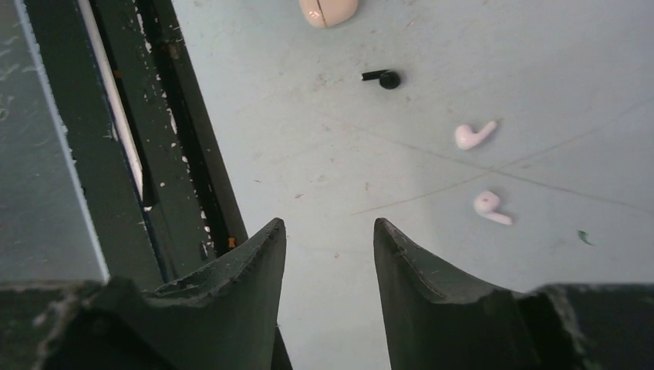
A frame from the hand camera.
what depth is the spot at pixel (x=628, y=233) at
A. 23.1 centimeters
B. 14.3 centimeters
A
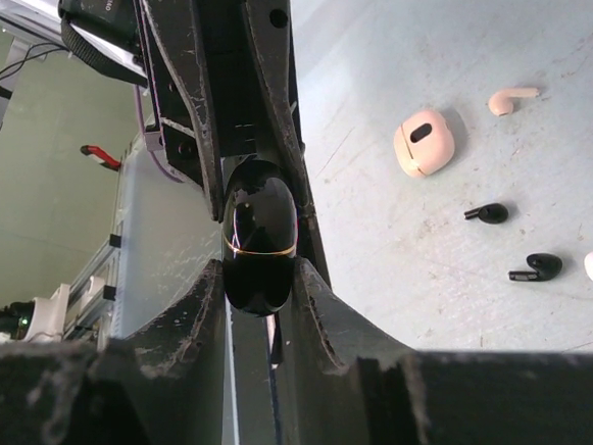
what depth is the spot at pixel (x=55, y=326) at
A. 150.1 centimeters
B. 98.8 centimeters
B
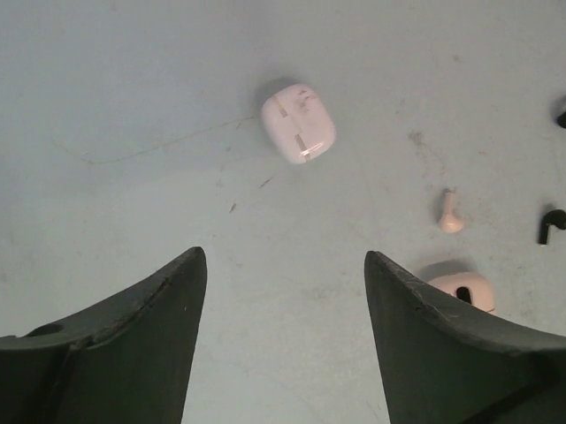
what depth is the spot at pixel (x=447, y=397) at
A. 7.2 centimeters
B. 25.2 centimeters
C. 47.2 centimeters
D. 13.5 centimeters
A
